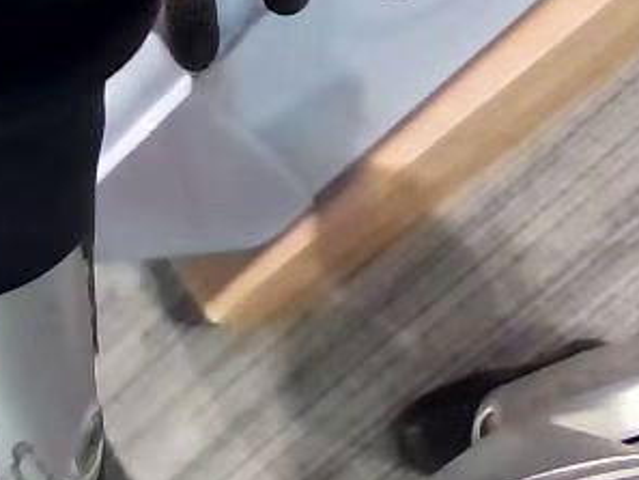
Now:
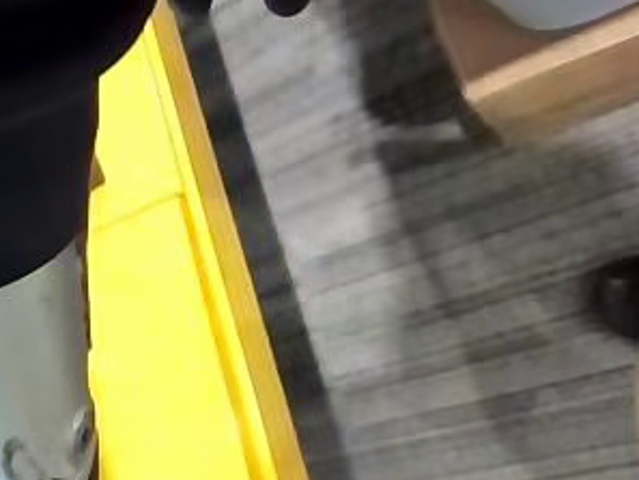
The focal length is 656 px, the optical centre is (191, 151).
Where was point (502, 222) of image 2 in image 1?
[310, 396]
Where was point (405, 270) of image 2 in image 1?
[245, 469]
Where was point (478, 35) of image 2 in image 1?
[202, 264]
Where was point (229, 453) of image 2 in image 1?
out of view
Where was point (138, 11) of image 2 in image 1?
on the gripper
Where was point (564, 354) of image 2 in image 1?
out of view
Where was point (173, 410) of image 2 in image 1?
out of view
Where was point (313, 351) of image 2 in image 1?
out of view
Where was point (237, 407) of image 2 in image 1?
out of view
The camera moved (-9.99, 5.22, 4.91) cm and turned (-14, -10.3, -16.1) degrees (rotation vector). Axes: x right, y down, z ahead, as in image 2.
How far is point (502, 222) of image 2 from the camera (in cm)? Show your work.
In image 1: (310, 396)
Lens distortion: small
Without the rotation = (310, 396) rotated by (14, 10.3, 16.1) degrees = (374, 272)
Disparity in x = 374 - 502 = -128 px
Pixels from centre = 374 - 191 = 183 px
Depth = (focal length * move right - pixels from centre * move ahead) / disparity = (656 * (-9.99) - 183 * 4.91) / (-128) = (-6553.44 - 898.53) / (-128) = -7451.97 / (-128) = 58.2 cm
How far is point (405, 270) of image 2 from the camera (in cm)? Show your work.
In image 1: (245, 469)
Lens distortion: small
Without the rotation = (245, 469) rotated by (14, 10.3, 16.1) degrees = (292, 312)
Disparity in x = 292 - 405 = -113 px
Pixels from centre = 292 - 191 = 101 px
Depth = (focal length * move right - pixels from centre * move ahead) / disparity = (656 * (-9.99) - 101 * 4.91) / (-113) = (-6553.44 - 495.91) / (-113) = -7049.35 / (-113) = 62.4 cm
